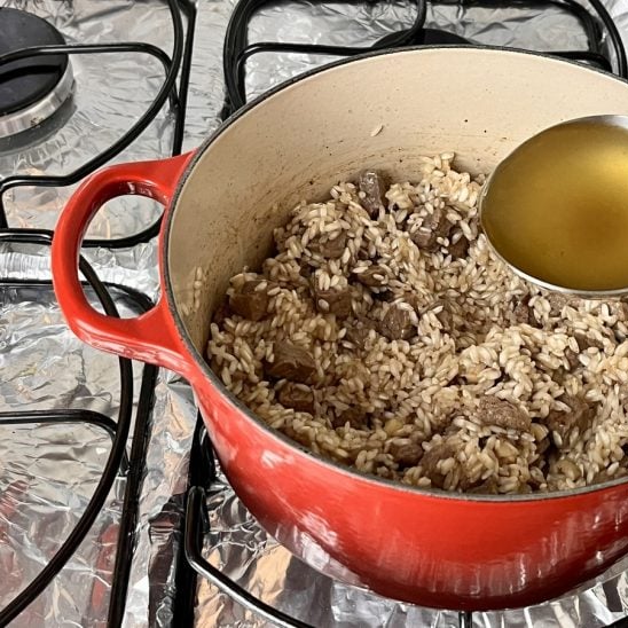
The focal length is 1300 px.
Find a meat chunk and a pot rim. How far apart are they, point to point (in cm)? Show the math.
Meat chunk: pixel (501, 414), depth ≈ 49.8 cm
Pot rim: pixel (444, 493), depth ≈ 40.9 cm
Difference across the image ≈ 3.0 cm
Depth difference = 49.8 - 40.9 = 8.9 cm
Total distance = √(difference across the image² + depth difference²) = √(3.0² + 8.9²) = 9.4 cm
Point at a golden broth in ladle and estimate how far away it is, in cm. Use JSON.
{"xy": [596, 209], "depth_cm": 52.9}
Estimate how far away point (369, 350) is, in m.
0.539
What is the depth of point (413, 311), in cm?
54.2
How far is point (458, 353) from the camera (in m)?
0.539
